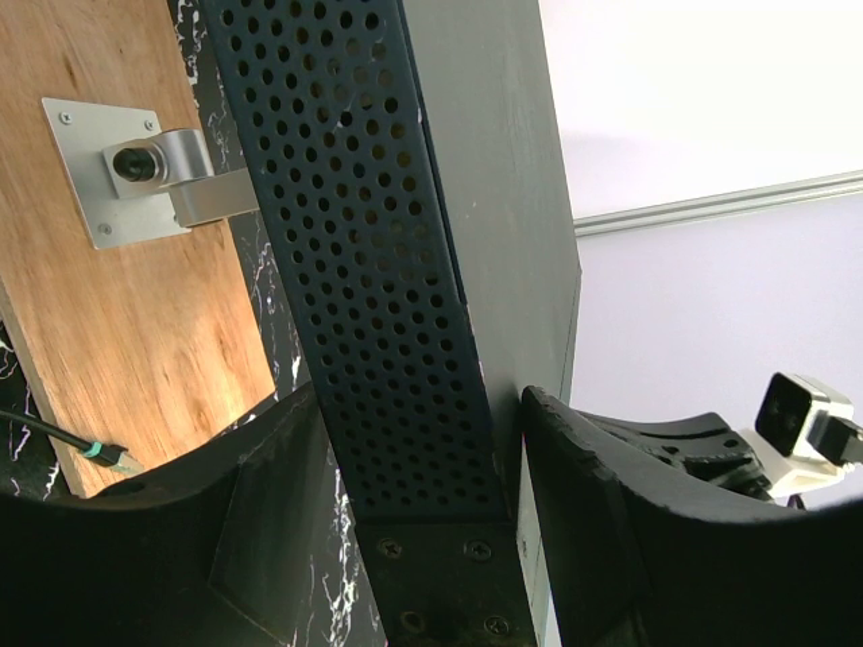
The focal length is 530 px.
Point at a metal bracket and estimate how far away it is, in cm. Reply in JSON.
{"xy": [144, 182], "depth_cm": 36.9}
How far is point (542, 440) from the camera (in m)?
0.13
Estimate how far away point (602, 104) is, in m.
0.88
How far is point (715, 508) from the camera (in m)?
0.07
